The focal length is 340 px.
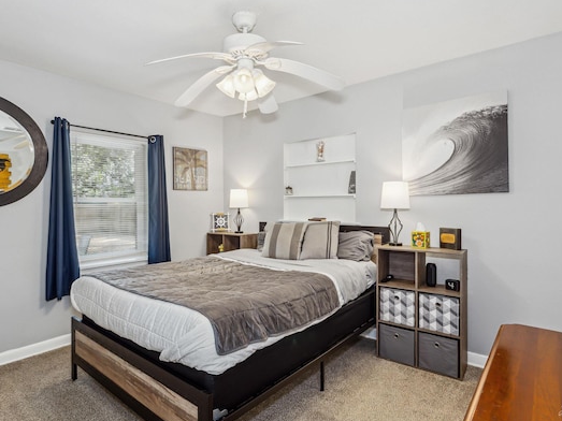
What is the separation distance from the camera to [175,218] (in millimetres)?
4231

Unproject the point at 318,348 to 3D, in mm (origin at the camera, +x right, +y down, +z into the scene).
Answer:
(259, 956, 2372)

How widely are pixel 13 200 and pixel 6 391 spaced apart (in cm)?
151

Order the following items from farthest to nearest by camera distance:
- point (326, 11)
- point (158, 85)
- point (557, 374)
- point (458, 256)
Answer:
point (158, 85) → point (458, 256) → point (326, 11) → point (557, 374)

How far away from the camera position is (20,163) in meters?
2.96

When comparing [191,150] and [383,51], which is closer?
[383,51]

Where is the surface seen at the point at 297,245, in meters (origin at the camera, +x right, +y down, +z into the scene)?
(0.15, 0.34, 3.31)

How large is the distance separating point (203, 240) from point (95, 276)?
213 centimetres

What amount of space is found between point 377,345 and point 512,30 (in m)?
2.65

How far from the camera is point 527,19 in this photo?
7.72 feet

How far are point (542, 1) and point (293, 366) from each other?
2757 millimetres

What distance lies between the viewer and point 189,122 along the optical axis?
440 centimetres

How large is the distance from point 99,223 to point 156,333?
228cm

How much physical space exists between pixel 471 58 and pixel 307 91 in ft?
5.10

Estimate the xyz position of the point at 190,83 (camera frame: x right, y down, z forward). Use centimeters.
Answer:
(-93, -130, 348)

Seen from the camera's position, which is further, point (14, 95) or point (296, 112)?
point (296, 112)

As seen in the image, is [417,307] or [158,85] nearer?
[417,307]

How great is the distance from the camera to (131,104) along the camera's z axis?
3.80 metres

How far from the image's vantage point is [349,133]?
3.61 m

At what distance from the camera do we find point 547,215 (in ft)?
8.47

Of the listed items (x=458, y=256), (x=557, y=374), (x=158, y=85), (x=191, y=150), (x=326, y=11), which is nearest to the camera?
(x=557, y=374)

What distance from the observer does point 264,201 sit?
4.40 metres

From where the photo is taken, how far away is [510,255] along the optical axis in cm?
273
